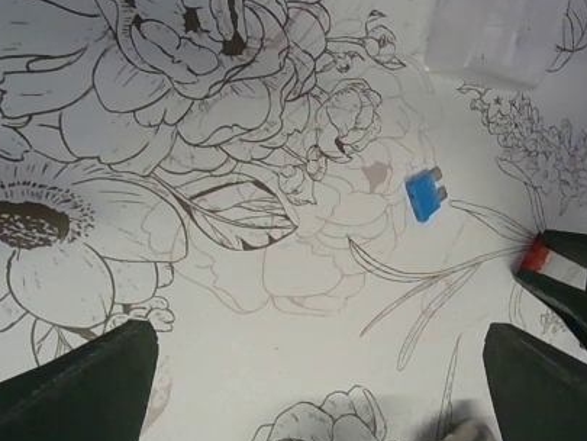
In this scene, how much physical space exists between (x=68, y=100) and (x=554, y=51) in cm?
21.4

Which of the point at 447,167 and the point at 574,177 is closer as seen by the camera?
the point at 447,167

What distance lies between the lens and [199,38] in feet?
0.62

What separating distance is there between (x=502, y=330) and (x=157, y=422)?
13.8 centimetres

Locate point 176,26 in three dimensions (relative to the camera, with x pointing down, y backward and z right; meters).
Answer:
(-0.060, -0.184, -0.036)

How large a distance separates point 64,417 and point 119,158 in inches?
4.01

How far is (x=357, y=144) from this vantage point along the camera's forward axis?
22.6 cm

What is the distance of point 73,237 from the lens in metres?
0.18

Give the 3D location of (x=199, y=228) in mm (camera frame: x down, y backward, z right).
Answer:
(3, -203, -33)

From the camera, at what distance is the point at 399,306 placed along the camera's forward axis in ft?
0.84

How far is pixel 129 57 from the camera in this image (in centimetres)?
17.9

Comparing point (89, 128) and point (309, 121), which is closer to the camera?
point (89, 128)

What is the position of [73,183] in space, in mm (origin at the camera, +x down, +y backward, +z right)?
(-11, -180, -68)

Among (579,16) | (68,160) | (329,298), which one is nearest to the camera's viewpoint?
(68,160)

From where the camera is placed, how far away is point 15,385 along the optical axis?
100 mm

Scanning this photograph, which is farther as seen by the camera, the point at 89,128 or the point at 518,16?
the point at 518,16

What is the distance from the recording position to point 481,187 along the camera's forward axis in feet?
0.87

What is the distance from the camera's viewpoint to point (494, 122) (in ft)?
0.85

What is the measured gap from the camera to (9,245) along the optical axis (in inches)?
6.89

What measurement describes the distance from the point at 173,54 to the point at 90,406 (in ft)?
0.38

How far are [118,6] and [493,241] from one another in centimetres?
19.7

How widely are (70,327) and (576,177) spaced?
255mm

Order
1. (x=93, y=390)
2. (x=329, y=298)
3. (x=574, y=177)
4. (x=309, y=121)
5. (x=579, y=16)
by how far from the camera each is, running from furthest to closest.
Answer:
(x=574, y=177) > (x=579, y=16) > (x=329, y=298) > (x=309, y=121) > (x=93, y=390)
